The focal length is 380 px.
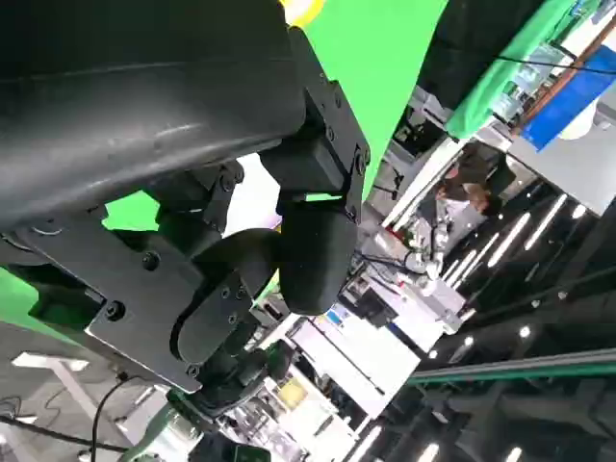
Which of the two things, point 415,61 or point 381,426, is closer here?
point 415,61

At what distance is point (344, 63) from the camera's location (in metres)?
0.370

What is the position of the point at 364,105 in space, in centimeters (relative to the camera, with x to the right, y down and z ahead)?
(6.7, -16.7, 49.5)

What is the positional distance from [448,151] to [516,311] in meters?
3.596

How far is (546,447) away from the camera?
264.3 cm

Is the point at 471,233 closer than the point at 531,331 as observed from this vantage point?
No

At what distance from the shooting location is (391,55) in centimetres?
44.8

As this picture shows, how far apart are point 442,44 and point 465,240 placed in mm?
4948

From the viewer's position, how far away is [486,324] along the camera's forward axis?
4526 mm

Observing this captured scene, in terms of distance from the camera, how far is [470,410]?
3646 millimetres

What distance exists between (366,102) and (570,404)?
118.82 inches

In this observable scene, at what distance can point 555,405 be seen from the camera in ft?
8.804

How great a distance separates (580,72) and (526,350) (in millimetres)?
3393

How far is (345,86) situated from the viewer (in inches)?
16.10

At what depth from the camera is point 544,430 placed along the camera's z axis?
2.744 meters

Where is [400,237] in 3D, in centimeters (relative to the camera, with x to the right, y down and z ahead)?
(69.5, 3.7, 301.6)

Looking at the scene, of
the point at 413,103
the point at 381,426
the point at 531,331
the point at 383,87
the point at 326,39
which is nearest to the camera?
the point at 326,39

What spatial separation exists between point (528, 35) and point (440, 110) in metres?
0.292

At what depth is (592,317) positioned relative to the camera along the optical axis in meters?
3.084

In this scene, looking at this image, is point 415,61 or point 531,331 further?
point 531,331

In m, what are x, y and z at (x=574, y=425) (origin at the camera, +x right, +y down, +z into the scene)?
(1.798, 1.339, 2.582)

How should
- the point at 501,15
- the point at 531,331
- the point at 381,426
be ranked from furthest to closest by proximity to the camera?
the point at 381,426 → the point at 531,331 → the point at 501,15

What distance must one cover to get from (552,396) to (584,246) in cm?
177.9
